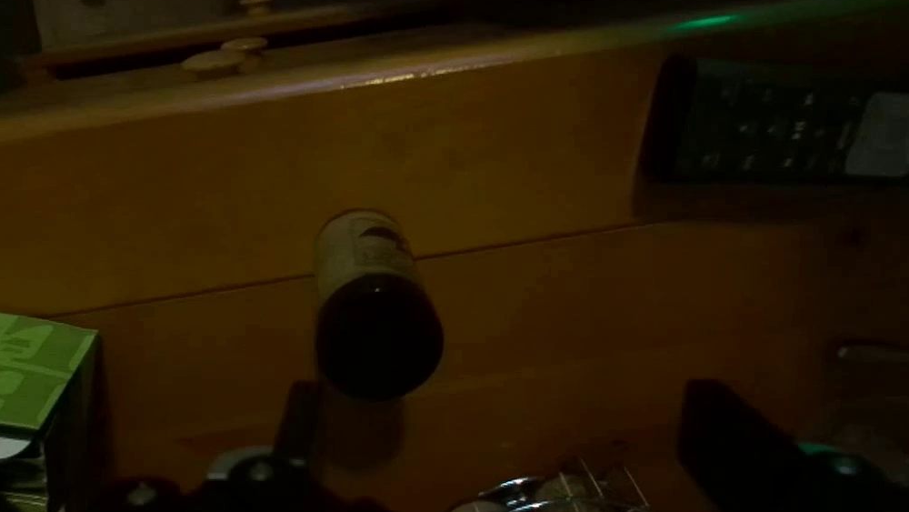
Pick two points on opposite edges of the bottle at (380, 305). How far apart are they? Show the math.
Real size ≈ 4.1 cm
Opposite edges: (318, 305), (433, 305)
Size in the image = 433 − 318 = 115 px
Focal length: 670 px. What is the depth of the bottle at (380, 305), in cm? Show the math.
Depth = focal length × real size ÷ size in the image = 670 × 4.1 ÷ 115 = 23.9 cm
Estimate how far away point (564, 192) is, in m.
0.308
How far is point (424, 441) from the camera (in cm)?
36.7
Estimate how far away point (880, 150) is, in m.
0.281
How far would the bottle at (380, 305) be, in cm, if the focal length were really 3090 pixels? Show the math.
Depth = focal length × real size ÷ size in the image = 3090 × 4.1 ÷ 115 = 110.2 cm
